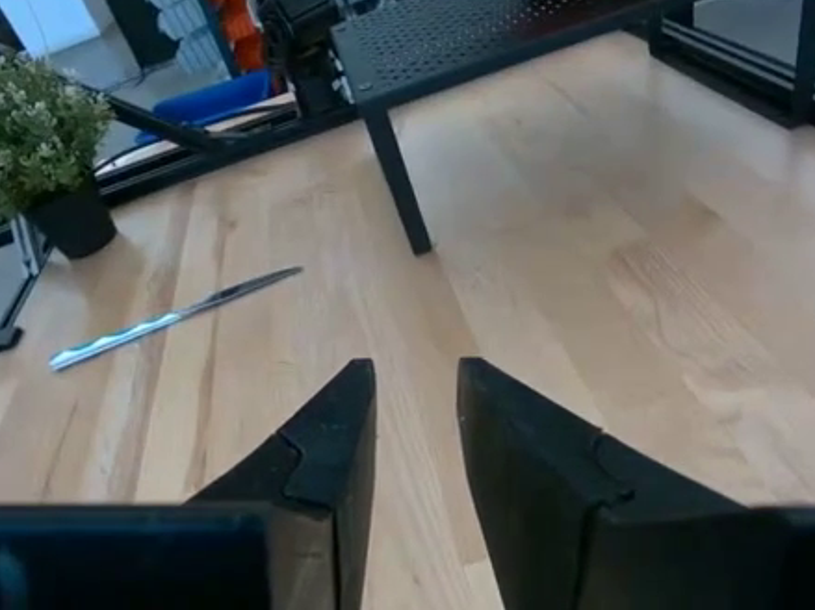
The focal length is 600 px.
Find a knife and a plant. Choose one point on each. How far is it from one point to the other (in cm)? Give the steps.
Knife: at (78, 353), depth: about 51.4 cm
Plant: at (12, 128), depth: about 55.3 cm
Difference in the image plane: about 21.9 cm
Depth difference = 55.3 - 51.4 = 3.9 cm
Straight-line distance = sqrt(difference in the image plane^2 + depth difference^2) = sqrt(21.9^2 + 3.9^2) = 22.2 cm
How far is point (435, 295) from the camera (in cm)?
43.7
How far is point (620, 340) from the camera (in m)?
0.355
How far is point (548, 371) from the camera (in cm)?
35.3
